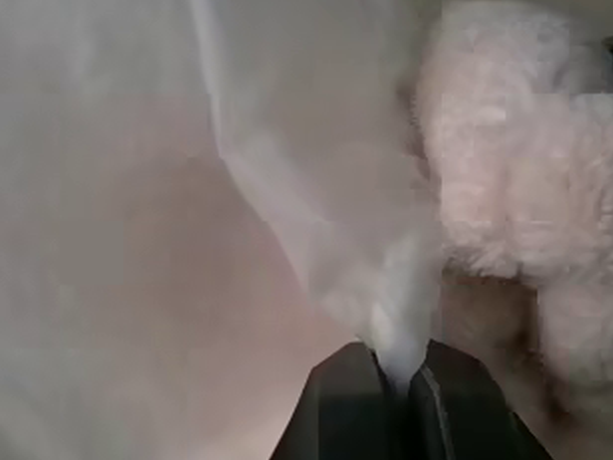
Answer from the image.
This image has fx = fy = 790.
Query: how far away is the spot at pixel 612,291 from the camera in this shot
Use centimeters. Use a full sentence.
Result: The spot at pixel 612,291 lies at roughly 10.1 centimetres from the camera.
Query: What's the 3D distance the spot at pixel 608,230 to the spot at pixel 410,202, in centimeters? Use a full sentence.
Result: The distance from the spot at pixel 608,230 to the spot at pixel 410,202 is 2.7 centimetres.
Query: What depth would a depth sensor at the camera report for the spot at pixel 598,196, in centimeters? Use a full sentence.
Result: The spot at pixel 598,196 has a depth from the camera of 9.7 centimetres.
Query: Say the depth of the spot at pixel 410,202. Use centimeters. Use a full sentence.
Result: The spot at pixel 410,202 is at a depth of 11.1 centimetres.
